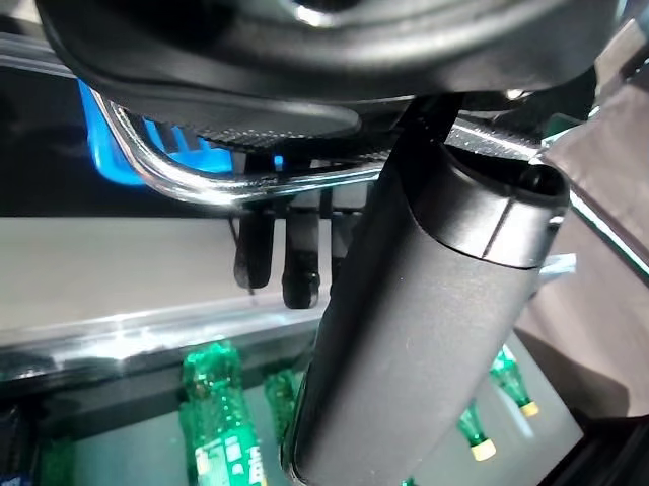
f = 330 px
1. From the camera, how far is the spot at pixel (347, 221)?
170 millimeters
2. From this vantage point, how far off is the spot at pixel (200, 404)?
286 millimeters
3. Measure the spot at pixel (347, 221) to the spot at pixel (200, 404), straight line.
230 millimeters
4. Report the depth value at the spot at pixel (578, 183).
802 millimeters
5. Distance of the spot at pixel (200, 324) from the lens?
303 millimeters
6. farther from camera: the spot at pixel (72, 132) than the spot at pixel (60, 345)? Yes or no?
yes
7. Quick one: depth of the spot at pixel (157, 321)?
284 millimeters
8. Tell me the distance between the spot at pixel (157, 321) and the spot at pixel (200, 324).
36 millimeters
